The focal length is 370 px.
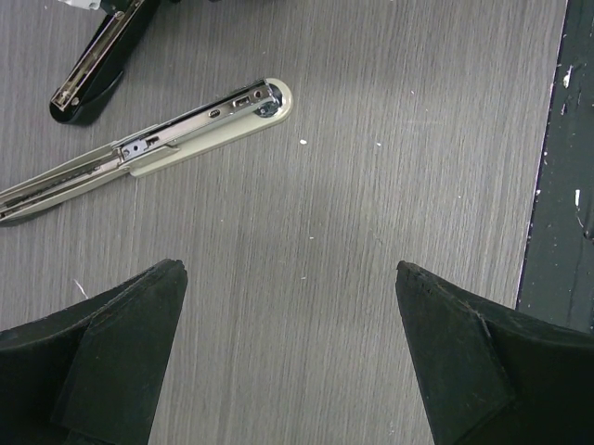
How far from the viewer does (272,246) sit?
0.310 m

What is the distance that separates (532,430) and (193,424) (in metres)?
0.322

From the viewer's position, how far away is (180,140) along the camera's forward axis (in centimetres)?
29.6

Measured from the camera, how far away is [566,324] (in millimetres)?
290

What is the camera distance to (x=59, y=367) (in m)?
0.069

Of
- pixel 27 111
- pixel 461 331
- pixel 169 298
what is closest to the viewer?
pixel 461 331

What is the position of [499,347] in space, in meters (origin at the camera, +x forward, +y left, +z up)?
(0.076, -0.043, -0.026)

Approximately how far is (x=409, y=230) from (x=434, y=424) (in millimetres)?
203

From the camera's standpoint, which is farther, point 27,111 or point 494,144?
point 27,111

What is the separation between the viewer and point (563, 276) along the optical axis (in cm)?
28.9

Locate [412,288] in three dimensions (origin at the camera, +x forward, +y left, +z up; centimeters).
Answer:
(13.0, -4.1, -2.3)

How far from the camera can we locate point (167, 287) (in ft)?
0.422

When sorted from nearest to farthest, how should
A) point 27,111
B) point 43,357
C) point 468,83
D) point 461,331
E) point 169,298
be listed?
point 43,357 → point 461,331 → point 169,298 → point 468,83 → point 27,111

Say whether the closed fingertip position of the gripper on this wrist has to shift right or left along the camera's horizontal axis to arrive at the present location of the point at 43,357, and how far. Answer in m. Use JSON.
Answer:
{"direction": "left", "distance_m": 0.043}

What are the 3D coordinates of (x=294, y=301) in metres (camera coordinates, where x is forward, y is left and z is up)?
(0.311, 0.003, -0.066)

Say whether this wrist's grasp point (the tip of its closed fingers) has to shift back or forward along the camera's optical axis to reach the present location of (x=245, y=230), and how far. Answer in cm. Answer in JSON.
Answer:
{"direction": "forward", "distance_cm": 16.3}

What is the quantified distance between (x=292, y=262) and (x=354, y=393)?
0.124m

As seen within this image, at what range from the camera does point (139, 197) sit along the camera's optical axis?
0.320 metres

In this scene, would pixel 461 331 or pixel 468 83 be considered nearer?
pixel 461 331

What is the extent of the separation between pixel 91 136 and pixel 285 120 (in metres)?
0.174

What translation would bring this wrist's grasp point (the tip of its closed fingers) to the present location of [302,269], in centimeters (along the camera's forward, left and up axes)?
(16.0, -0.7, -2.0)

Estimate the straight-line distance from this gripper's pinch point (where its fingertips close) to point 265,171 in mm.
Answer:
172

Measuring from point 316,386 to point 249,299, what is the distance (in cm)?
9.4

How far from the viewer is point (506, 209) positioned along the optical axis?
0.291 m

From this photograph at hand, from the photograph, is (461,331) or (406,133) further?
(406,133)

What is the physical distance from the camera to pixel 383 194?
30.0 cm

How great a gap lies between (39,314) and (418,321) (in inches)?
13.96
